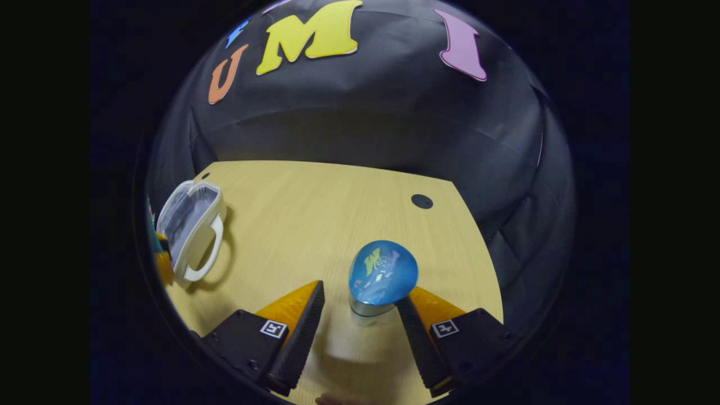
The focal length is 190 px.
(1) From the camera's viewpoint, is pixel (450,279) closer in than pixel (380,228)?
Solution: Yes
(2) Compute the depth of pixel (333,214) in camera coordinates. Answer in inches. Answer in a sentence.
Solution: Pixel (333,214) sits 14.7 inches from the camera.
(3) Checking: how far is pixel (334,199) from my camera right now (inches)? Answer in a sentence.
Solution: The image puts pixel (334,199) at a depth of 16.3 inches.
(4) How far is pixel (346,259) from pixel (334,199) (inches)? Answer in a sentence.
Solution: Measured in 3D, the distance from pixel (346,259) to pixel (334,199) is 7.0 inches.
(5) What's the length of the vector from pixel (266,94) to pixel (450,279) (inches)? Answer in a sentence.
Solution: The Euclidean distance from pixel (266,94) to pixel (450,279) measures 29.2 inches.
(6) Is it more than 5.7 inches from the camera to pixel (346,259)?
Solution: Yes
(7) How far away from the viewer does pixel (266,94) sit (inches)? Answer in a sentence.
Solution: Pixel (266,94) appears at a camera distance of 15.9 inches.
